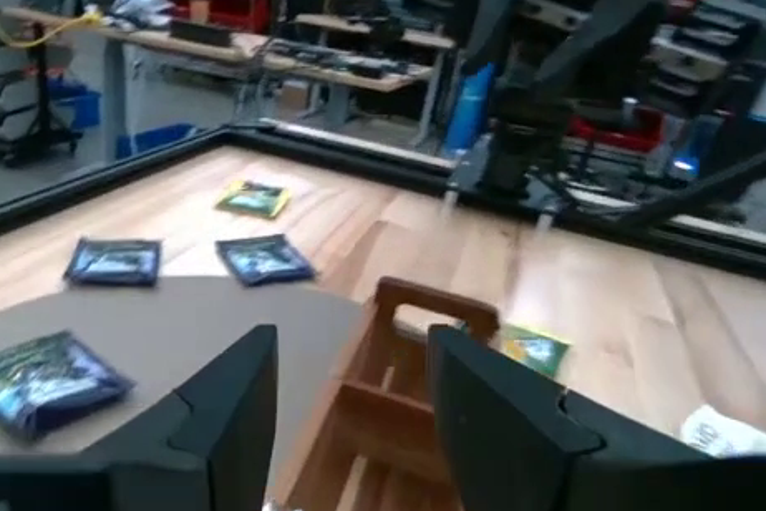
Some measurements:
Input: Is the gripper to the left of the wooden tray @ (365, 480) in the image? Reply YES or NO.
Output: YES
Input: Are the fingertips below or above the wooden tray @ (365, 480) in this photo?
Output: In the photo, the fingertips are above the wooden tray @ (365, 480).
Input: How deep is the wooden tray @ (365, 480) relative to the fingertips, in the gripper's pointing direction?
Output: The gripper's remaining advance to be level with the wooden tray @ (365, 480) is 10.5 centimeters.
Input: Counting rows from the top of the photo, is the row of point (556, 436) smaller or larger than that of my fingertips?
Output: The row number is larger for point (556, 436).
